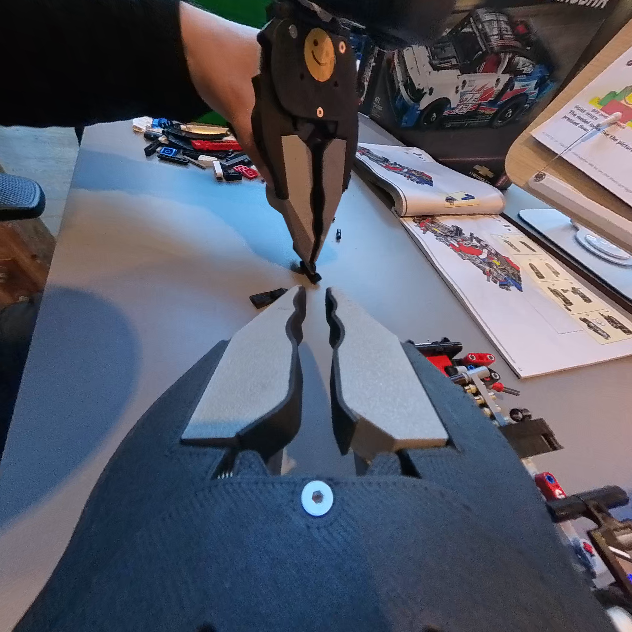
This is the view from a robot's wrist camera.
1. Camera-to-point at column 566, row 59 range (millimeters)? Leave out the unit.
370
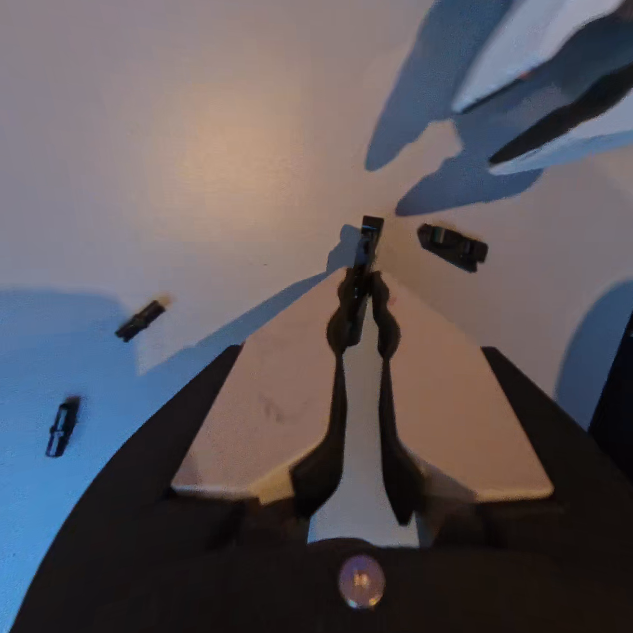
2. Camera-to-white table at pixel column 103, row 98 range (millimeters)? Leave out the unit.
130
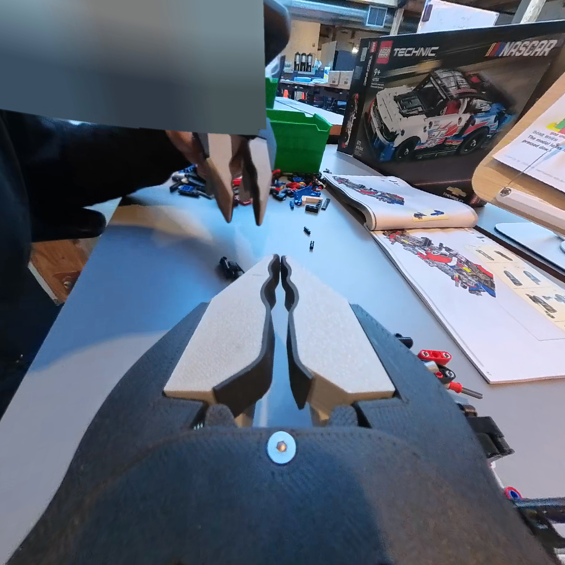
3. Camera-to-open instruction book at pixel column 429, row 242 range (millimeters)? Leave out the unit.
361
